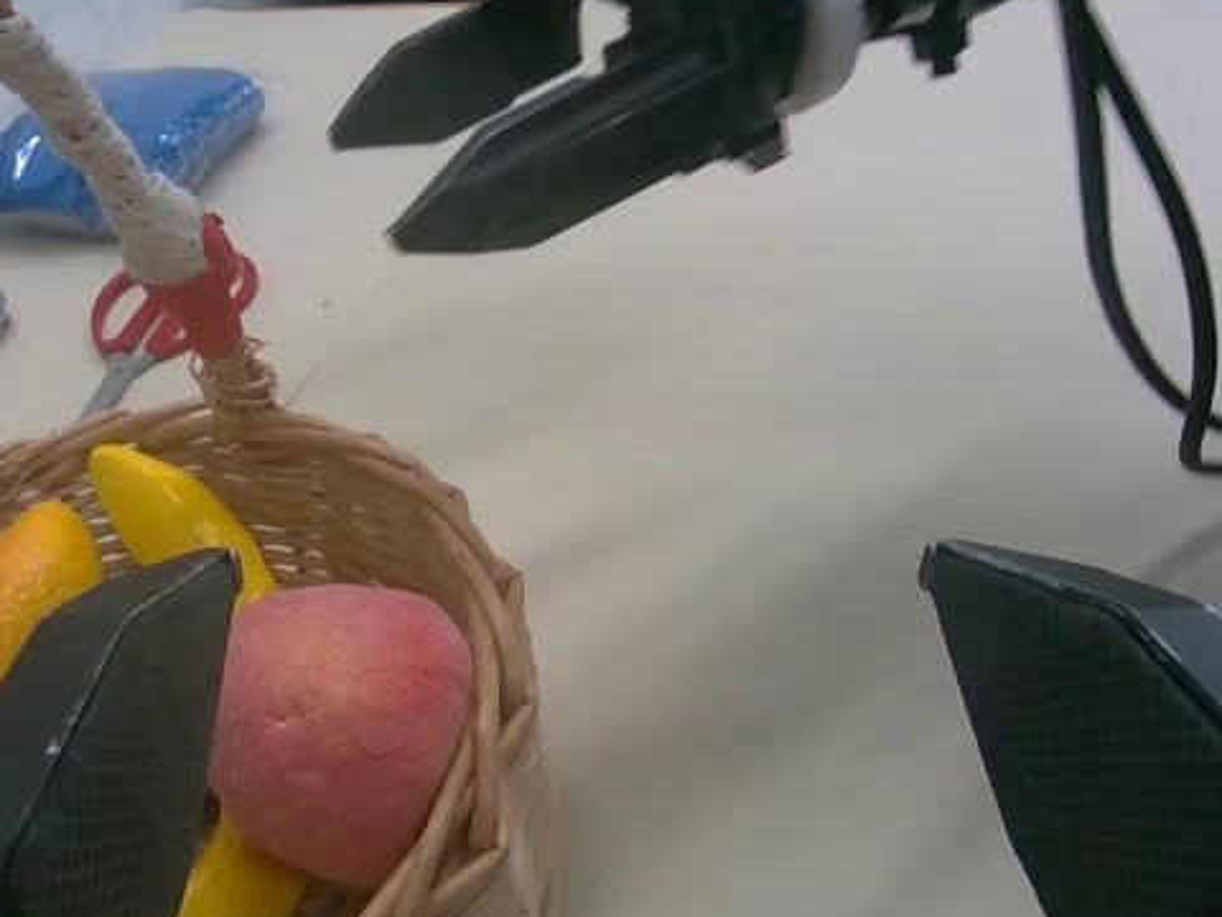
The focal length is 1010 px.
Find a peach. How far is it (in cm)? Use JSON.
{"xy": [347, 691], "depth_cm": 20.0}
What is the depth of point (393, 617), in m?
0.214
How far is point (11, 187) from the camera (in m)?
0.562
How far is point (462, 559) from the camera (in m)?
0.237
